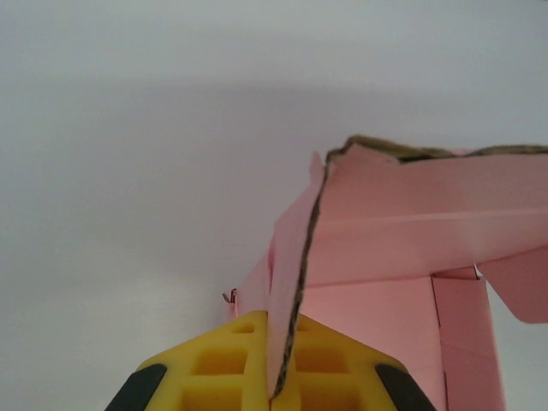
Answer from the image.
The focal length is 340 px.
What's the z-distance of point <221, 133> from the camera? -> Roughly 27.2 cm from the viewpoint.
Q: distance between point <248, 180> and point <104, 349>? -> Around 14.8 cm, point to point.
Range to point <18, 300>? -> Point <18, 300> sits about 19.4 cm away.
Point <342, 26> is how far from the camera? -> It's about 36.3 cm away.
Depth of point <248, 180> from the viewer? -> Around 26.3 cm.
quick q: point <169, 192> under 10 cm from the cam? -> No.
